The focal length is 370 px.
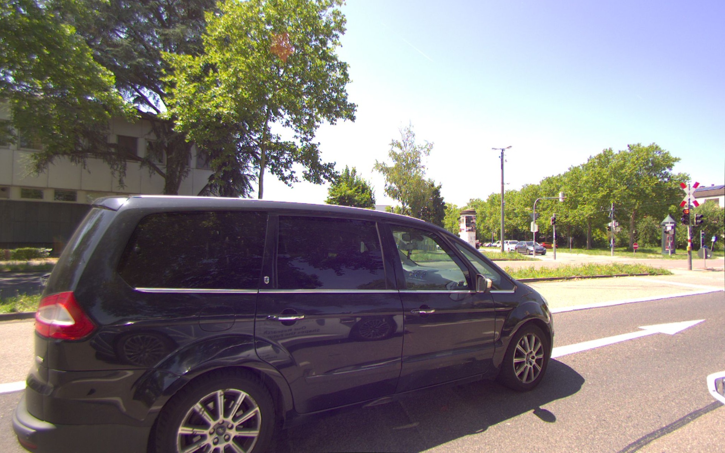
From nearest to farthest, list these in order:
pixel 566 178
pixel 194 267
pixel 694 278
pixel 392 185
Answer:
pixel 194 267 → pixel 694 278 → pixel 392 185 → pixel 566 178

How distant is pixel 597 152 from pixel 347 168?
159 feet

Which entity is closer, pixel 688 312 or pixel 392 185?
pixel 688 312

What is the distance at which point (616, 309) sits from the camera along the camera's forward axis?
7.52 m

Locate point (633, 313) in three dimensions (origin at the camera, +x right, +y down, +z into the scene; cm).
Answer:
(527, 159, 731)

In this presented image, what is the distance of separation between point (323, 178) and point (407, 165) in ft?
77.4

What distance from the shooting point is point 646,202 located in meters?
54.0

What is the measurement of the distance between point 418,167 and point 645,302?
34.1 meters

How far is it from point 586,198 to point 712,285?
58533 millimetres

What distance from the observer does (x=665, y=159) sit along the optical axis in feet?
186

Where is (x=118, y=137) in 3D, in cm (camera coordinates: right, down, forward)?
(-1529, -546, 2302)

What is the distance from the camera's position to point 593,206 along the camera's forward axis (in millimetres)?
59340

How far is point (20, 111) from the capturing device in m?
14.3

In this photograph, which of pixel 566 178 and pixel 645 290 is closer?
pixel 645 290

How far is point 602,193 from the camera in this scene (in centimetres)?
6632

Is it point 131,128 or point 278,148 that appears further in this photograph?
point 131,128

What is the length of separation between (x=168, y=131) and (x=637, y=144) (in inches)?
2481

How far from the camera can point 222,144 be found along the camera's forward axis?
1733 centimetres

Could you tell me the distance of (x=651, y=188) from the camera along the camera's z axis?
56120 mm

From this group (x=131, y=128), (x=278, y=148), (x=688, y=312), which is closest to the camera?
(x=688, y=312)

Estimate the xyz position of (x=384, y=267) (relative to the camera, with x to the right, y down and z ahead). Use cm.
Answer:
(24, 45, 462)

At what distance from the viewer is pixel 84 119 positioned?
1448 centimetres

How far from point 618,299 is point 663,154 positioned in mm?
61634
